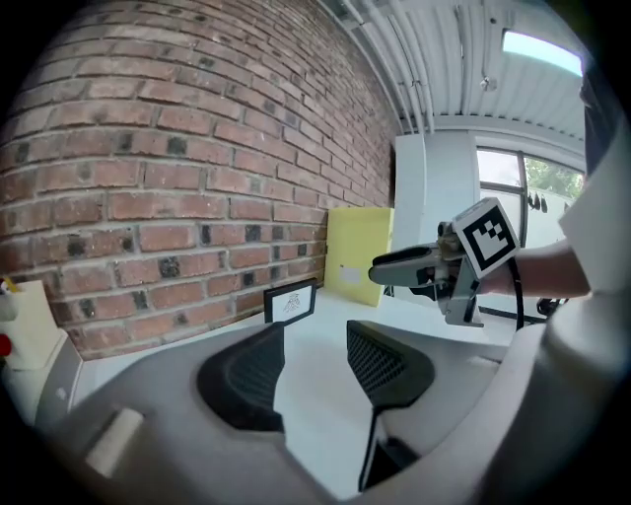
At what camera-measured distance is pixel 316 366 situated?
0.803 ft

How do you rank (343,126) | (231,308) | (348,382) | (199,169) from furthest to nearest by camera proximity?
(343,126), (231,308), (199,169), (348,382)

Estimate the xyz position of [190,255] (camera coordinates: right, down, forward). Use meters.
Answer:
(-0.254, 0.008, 0.251)

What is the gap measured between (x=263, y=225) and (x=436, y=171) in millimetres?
2583

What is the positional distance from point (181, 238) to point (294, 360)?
1.074ft

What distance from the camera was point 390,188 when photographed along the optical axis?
129.5 centimetres

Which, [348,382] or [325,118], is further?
[325,118]

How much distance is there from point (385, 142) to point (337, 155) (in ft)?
2.895

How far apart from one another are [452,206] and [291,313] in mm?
2508

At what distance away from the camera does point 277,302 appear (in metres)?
0.328

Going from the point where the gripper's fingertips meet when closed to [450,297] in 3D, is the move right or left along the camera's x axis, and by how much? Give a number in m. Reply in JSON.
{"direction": "right", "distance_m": 0.175}

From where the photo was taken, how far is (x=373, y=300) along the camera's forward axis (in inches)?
18.68

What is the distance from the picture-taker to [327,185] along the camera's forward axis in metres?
0.552

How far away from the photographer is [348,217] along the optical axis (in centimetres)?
50.5

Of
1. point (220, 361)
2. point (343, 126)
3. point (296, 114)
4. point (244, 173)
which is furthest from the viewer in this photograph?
point (343, 126)

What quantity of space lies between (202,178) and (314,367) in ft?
1.420

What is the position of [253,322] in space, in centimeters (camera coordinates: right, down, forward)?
(-16.5, 18.7, 36.1)

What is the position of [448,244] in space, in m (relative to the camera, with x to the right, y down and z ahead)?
(0.180, -0.011, 0.163)

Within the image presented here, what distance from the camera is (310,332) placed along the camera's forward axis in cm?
34.2

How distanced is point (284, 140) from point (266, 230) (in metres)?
0.267

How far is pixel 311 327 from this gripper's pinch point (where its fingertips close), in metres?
0.291

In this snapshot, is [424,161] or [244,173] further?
[424,161]

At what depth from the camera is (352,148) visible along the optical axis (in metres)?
0.649

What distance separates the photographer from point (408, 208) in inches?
45.32

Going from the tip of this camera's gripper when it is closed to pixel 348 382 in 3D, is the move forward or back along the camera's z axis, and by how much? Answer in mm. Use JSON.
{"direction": "forward", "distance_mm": 100}

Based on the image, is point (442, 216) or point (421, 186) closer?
point (421, 186)

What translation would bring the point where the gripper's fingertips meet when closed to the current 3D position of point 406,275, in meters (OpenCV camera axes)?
(0.112, -0.022, 0.068)
